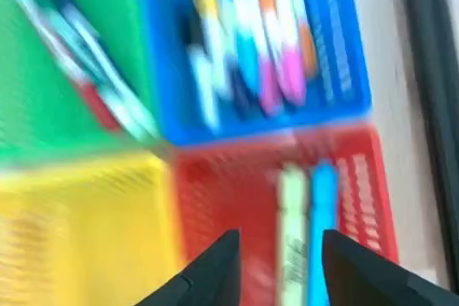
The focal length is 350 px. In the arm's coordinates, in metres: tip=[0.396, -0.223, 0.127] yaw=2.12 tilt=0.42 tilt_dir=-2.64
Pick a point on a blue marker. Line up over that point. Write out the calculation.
Blue marker: at (324, 177)
Where the gripper would land: (259, 218)
Offset right in the picture ~ 0.039 m
Offset up in the picture ~ 0.028 m
Picture right, in the arm's axes = (cos(yaw), sin(yaw)) = (cos(2.12), sin(2.12)) = (-0.522, 0.853)
Picture up, in the arm's axes = (-sin(yaw), cos(yaw)) = (-0.853, -0.522)
Move = offset right * picture right + offset up * picture up = 0.039 * (-0.522, 0.853) + 0.028 * (-0.853, -0.522) = (-0.044, 0.019) m
Goal = tip + move = (0.396, -0.223) + (-0.044, 0.019) = (0.352, -0.204) m
Distance to move = sqrt((-0.044)**2 + 0.019**2) = 0.048 m
Lined up before moving (within 0.02 m)? 0.048 >= 0.02, so no
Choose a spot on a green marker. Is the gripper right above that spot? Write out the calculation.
Green marker: at (293, 189)
Where the gripper would land: (259, 218)
Offset right in the picture ~ 0.021 m
Offset up in the picture ~ 0.020 m
Picture right, in the arm's axes = (cos(yaw), sin(yaw)) = (cos(2.12), sin(2.12)) = (-0.522, 0.853)
Picture up, in the arm's axes = (-sin(yaw), cos(yaw)) = (-0.853, -0.522)
Move = offset right * picture right + offset up * picture up = 0.021 * (-0.522, 0.853) + 0.020 * (-0.853, -0.522) = (-0.028, 0.007) m
Goal = tip + move = (0.396, -0.223) + (-0.028, 0.007) = (0.368, -0.216) m
Distance to move = sqrt((-0.028)**2 + 0.007**2) = 0.029 m
Lined up (within 0.02 m)? 0.029 >= 0.02, so no
